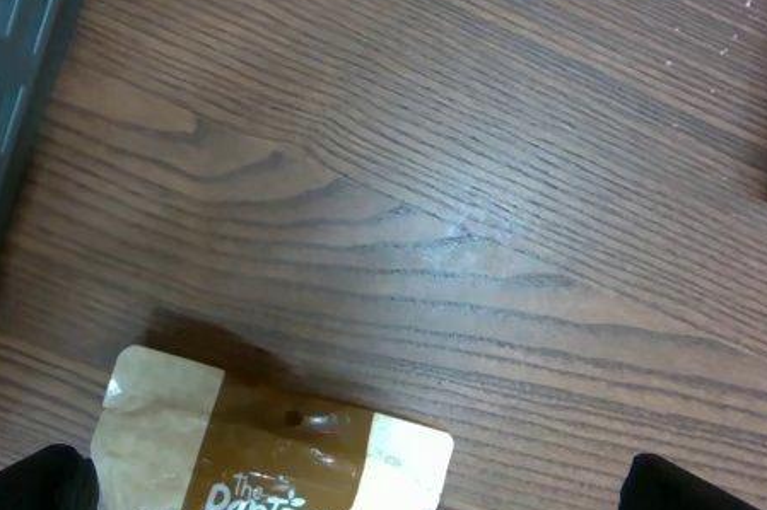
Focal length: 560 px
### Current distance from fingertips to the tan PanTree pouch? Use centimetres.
From the end effector fingertips to the tan PanTree pouch it is 14.3 centimetres.

